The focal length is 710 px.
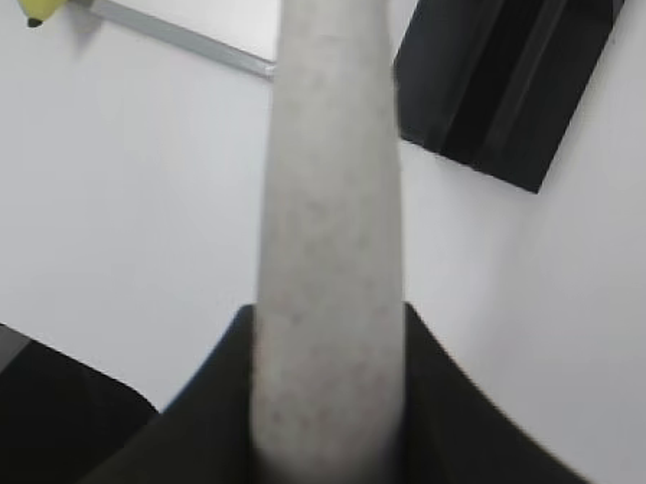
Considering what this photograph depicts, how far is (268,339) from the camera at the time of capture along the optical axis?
0.091m

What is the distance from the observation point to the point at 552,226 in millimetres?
303

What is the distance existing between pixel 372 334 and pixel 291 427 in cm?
1.5

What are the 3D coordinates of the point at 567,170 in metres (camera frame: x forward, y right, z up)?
(0.299, 0.104, 0.030)

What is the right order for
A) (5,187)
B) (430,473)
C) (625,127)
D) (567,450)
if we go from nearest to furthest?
1. (430,473)
2. (625,127)
3. (567,450)
4. (5,187)

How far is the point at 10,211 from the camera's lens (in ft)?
1.136

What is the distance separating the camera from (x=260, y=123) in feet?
1.045

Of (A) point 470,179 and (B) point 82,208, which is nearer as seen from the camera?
(A) point 470,179

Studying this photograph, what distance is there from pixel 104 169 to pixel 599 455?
0.849 feet

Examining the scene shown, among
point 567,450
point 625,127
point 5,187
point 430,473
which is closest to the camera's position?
point 430,473

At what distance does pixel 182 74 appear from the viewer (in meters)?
0.321

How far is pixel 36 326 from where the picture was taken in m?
0.352

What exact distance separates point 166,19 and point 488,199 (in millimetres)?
163

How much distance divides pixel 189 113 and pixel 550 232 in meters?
0.169

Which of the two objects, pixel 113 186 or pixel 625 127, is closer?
pixel 625 127

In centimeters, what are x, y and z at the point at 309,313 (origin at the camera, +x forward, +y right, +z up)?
(8.9, -0.2, -0.9)

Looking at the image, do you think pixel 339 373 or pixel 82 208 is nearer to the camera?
pixel 339 373

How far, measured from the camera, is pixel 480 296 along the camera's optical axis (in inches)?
12.32

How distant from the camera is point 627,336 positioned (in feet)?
0.999

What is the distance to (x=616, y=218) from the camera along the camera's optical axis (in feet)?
0.978

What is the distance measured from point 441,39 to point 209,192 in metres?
0.124

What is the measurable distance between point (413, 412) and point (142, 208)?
0.877 ft

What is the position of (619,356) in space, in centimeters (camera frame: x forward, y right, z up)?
(30.6, 12.8, -4.9)
